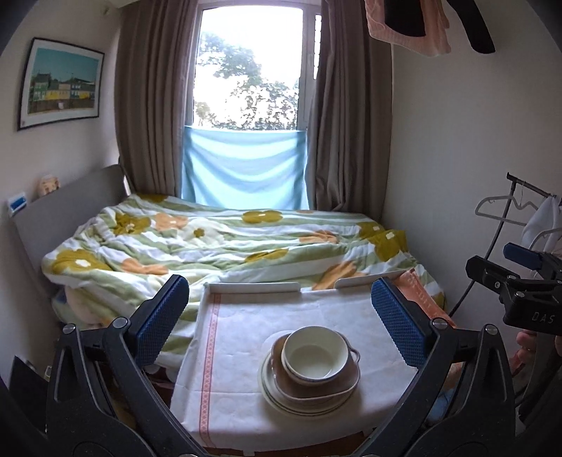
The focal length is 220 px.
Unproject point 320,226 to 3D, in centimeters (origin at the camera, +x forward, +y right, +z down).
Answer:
(138.8, 25.7, 5.3)

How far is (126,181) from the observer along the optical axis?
145.9 cm

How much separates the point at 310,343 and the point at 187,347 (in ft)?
1.636

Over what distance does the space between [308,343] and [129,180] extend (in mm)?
1811

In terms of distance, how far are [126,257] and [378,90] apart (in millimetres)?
2063

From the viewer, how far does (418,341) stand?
0.215ft

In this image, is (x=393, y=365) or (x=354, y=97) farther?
(x=354, y=97)

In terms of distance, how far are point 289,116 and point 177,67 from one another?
1.023 m

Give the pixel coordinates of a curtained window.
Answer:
(246,70)

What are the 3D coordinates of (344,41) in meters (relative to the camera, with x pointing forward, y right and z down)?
(1.224, 0.493, -1.382)

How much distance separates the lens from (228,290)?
1.919ft

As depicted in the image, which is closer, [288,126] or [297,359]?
[297,359]

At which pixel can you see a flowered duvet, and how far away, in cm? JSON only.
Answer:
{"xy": [218, 243], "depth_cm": 117.1}

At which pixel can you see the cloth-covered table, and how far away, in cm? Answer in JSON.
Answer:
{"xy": [239, 352], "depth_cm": 41.5}

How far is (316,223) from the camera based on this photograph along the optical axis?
140.6 centimetres

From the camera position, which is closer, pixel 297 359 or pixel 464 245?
pixel 297 359

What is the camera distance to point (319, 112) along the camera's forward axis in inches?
59.50

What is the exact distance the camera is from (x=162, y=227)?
121.7 centimetres

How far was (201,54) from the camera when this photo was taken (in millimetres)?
1376

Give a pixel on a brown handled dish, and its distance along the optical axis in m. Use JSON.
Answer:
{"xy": [346, 381], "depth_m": 0.278}

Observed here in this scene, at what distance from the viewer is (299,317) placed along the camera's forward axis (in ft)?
1.737
